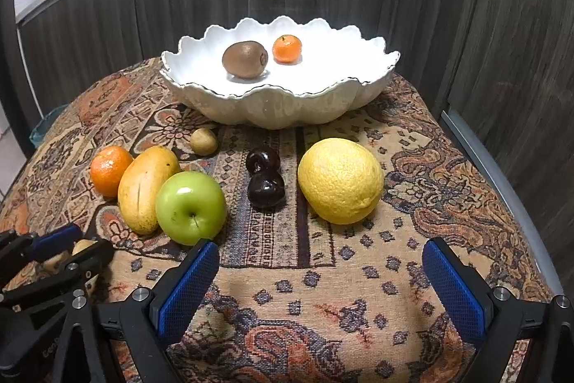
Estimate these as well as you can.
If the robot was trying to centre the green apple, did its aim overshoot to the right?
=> yes
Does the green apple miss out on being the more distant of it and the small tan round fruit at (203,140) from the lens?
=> yes
